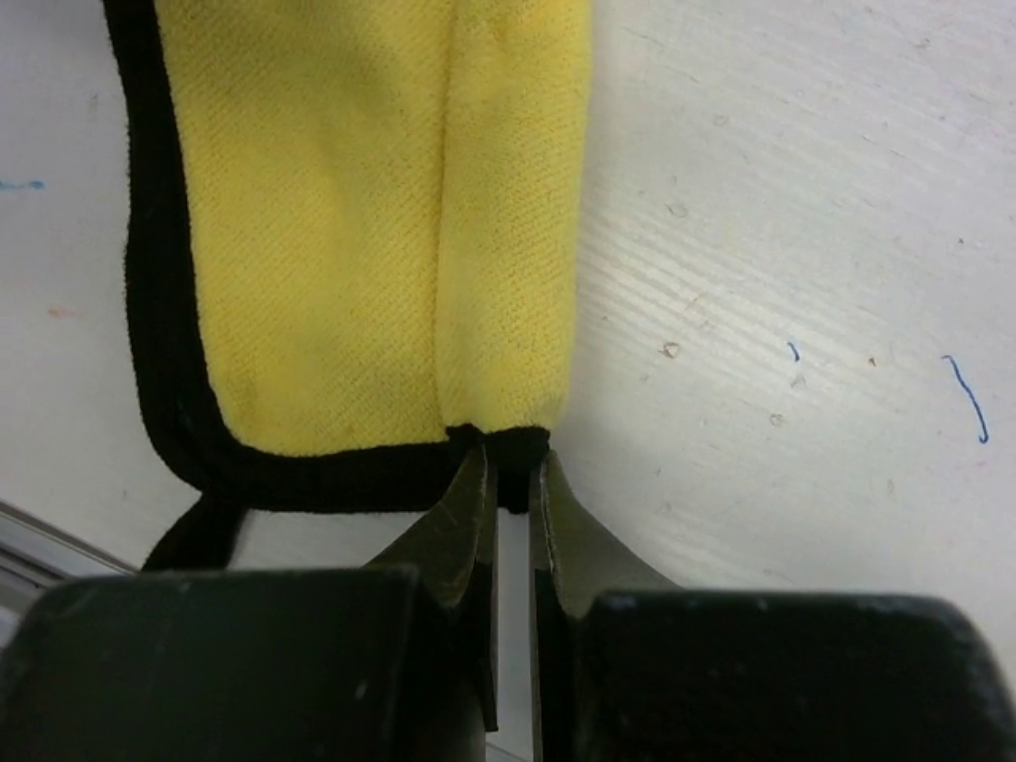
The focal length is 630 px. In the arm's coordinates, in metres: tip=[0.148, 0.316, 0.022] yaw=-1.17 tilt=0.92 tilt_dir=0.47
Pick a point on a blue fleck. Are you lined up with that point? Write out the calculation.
Blue fleck: pixel (950, 357)
Spot straight below the gripper: (520, 461)
Gap right in the picture ≈ 0.109 m
Gap up in the picture ≈ 0.026 m
Picture right, in the arm's axes = (cos(yaw), sin(yaw)) = (cos(-1.17), sin(-1.17)) = (0.390, -0.921)
Picture up, in the arm's axes = (-sin(yaw), cos(yaw)) = (0.921, 0.390)
Move = gap right · picture right + gap up · picture up = 0.109 · (0.390, -0.921) + 0.026 · (0.921, 0.390) = (0.066, -0.090) m
Target = tip + move = (0.148, 0.316) + (0.066, -0.090) = (0.214, 0.226) m
Length of the move = √(0.066² + (-0.090)²) = 0.112 m
Lined up (within 0.02 m)? 0.112 ≥ 0.02, so no
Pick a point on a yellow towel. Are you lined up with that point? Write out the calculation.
Yellow towel: pixel (383, 150)
Spot straight below the gripper: (520, 461)
Gap right in the picture ≈ -0.029 m
Gap up in the picture ≈ 0.074 m
Picture right, in the arm's axes = (cos(yaw), sin(yaw)) = (cos(-1.17), sin(-1.17)) = (0.390, -0.921)
Picture up, in the arm's axes = (-sin(yaw), cos(yaw)) = (0.921, 0.390)
Move = gap right · picture right + gap up · picture up = -0.029 · (0.390, -0.921) + 0.074 · (0.921, 0.390) = (0.057, 0.056) m
Target = tip + move = (0.148, 0.316) + (0.057, 0.056) = (0.205, 0.372) m
Length of the move = √(0.057² + 0.056²) = 0.080 m
Lined up (within 0.02 m)? 0.080 ≥ 0.02, so no
